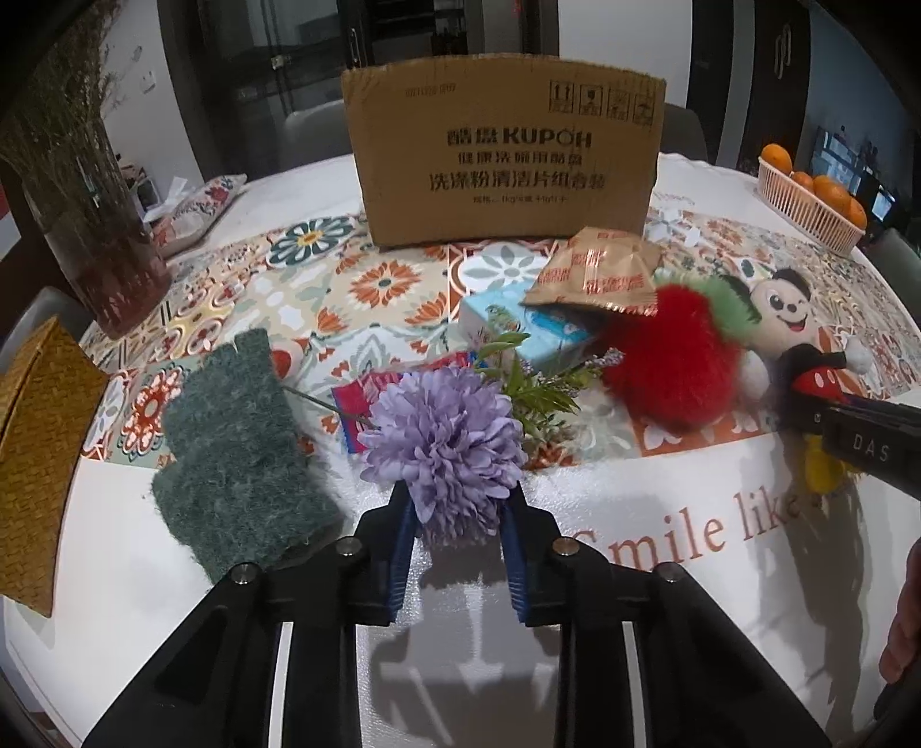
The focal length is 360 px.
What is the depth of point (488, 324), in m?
0.16
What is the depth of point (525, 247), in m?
0.26
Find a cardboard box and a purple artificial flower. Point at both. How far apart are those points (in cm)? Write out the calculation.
Cardboard box: at (487, 144), depth ≈ 19.8 cm
Purple artificial flower: at (446, 435), depth ≈ 9.8 cm
Gap across the image ≈ 18.3 cm
Depth gap = 19.8 − 9.8 = 10.0 cm
Total distance = √(gap across the image² + depth gap²) = √(18.3² + 10.0²) = 20.9 cm
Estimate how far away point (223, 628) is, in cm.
4.6
